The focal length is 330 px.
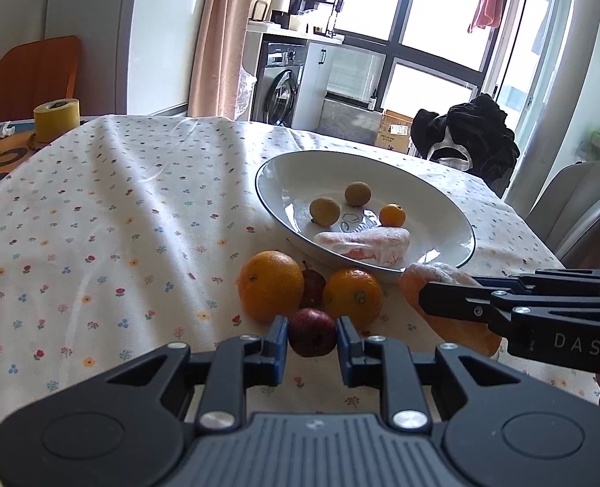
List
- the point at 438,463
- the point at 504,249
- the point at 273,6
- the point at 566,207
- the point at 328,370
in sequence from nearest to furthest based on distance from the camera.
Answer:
the point at 438,463 < the point at 328,370 < the point at 504,249 < the point at 566,207 < the point at 273,6

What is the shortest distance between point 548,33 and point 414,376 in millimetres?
1789

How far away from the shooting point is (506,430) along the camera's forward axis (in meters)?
0.048

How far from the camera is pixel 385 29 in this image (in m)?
2.286

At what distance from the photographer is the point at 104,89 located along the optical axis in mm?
808

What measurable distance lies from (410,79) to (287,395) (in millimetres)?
2894

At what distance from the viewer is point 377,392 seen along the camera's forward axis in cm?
17.2

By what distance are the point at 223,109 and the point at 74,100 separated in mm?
912

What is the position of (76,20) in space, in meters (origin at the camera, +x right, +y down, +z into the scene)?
(-0.748, -0.734, 0.703)

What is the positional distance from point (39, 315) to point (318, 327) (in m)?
0.183

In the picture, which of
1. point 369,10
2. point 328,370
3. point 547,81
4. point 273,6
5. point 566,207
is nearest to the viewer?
point 328,370

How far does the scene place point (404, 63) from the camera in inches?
93.06

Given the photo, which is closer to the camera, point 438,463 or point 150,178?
point 438,463

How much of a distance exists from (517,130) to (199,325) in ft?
5.502

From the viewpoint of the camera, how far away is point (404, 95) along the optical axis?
8.377ft

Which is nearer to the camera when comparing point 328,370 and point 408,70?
point 328,370

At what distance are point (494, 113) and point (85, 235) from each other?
52.66 inches

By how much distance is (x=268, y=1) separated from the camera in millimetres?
1415

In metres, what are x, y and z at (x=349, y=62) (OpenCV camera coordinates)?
(0.417, -1.580, 2.540)

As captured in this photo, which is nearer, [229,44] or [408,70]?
[229,44]

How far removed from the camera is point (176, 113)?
1.085 m

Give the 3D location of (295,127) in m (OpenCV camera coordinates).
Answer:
(-0.040, -0.839, 2.292)

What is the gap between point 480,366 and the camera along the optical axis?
0.254ft
